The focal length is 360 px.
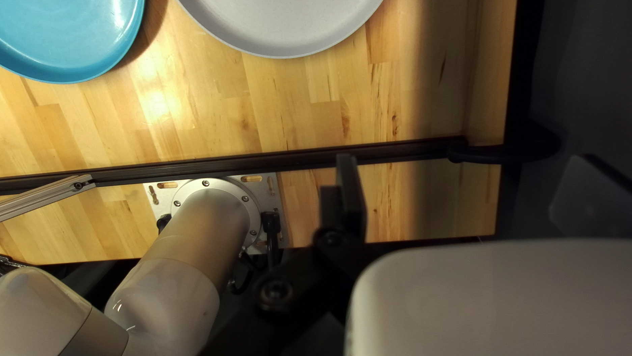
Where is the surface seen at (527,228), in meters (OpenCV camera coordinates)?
(0.297, 0.071, 0.509)

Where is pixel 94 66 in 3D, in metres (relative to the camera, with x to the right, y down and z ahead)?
(-0.259, -0.130, 0.412)

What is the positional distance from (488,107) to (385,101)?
0.387 ft

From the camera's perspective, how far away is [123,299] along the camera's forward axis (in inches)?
13.20

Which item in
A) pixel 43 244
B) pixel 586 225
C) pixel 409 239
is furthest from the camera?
pixel 43 244

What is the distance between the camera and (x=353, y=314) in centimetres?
7.2

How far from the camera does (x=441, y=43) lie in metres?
0.389

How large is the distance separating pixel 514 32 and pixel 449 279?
0.398 metres

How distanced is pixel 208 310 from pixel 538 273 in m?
0.318

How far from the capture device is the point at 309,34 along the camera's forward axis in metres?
0.390

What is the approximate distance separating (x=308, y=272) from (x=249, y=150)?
14.84 inches

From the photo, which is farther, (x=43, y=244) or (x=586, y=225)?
(x=43, y=244)

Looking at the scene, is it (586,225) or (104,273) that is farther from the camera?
(104,273)

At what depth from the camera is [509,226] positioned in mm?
546

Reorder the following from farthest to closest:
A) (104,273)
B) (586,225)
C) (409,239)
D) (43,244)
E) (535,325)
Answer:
(104,273) → (43,244) → (409,239) → (586,225) → (535,325)

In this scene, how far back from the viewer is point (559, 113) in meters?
0.436

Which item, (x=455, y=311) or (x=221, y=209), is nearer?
(x=455, y=311)

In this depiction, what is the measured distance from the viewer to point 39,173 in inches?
19.53

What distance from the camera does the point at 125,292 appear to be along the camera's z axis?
0.336 m

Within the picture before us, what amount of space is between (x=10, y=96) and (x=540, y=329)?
1.929 feet

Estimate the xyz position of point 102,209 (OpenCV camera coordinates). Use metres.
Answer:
(-0.314, 0.046, 0.519)

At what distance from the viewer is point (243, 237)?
1.467 feet

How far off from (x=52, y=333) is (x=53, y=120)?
13.34 inches
